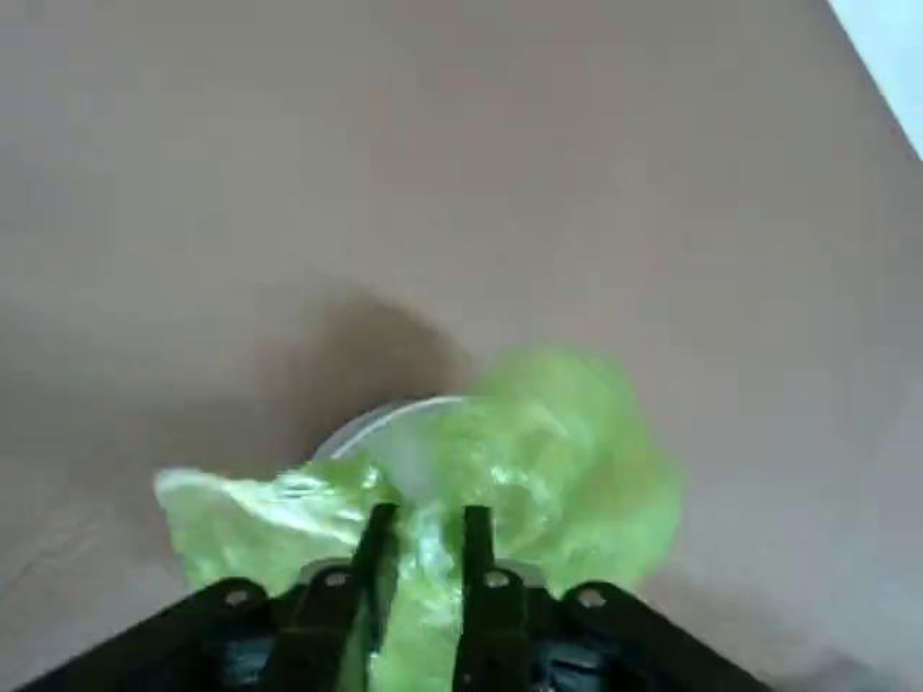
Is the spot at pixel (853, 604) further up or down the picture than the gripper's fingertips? down
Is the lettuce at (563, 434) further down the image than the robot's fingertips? no
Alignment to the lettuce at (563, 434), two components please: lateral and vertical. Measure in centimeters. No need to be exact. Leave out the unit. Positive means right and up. [4, 3]
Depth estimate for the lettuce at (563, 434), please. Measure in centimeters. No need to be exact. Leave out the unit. 16
